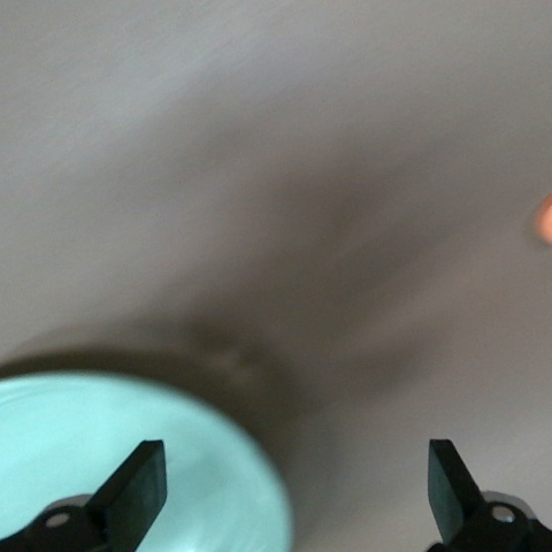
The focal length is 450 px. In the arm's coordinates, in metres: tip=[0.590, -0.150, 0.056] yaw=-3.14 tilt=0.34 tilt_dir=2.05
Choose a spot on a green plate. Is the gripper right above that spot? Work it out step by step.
Green plate: at (25, 450)
Spot straight below the gripper: (285, 359)
Offset right in the picture ~ -0.123 m
Offset up in the picture ~ -0.029 m
Picture right, in the arm's axes = (cos(yaw), sin(yaw)) = (cos(-3.14), sin(-3.14)) = (-1.000, -0.002)
Picture up, in the arm's axes = (-sin(yaw), cos(yaw)) = (0.002, -1.000)
Move = offset right * picture right + offset up * picture up = -0.123 * (-1.000, -0.002) + (-0.029) * (0.002, -1.000) = (0.123, 0.029) m
Goal = tip + move = (0.590, -0.150) + (0.123, 0.029) = (0.713, -0.121) m
Length of the move = sqrt(0.123**2 + 0.029**2) = 0.126 m
Lined up (within 0.02 m)? 0.126 >= 0.02, so no
